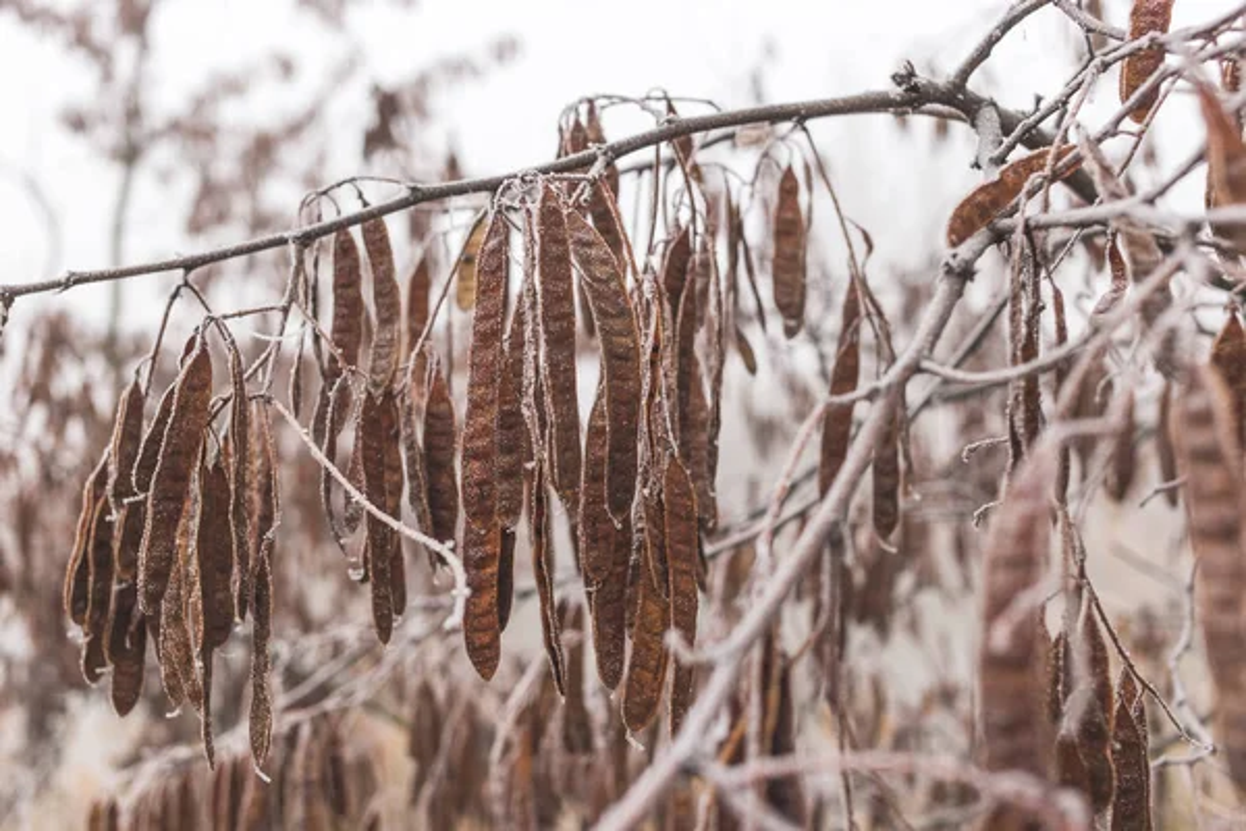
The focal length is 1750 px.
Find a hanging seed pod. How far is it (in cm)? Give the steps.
Pixel: (484, 451)
Edges: (480, 676), (497, 210)
Apparent span = sqrt((497 - 480)^2 + (676 - 210)^2) = 466 px
True span: about 11.5 cm
Depth = focal length * true span / apparent span = 1750 * 11.5 / 466 = 43.2 cm
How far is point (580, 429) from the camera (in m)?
0.434
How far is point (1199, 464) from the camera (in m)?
0.318
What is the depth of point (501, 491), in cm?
43.2
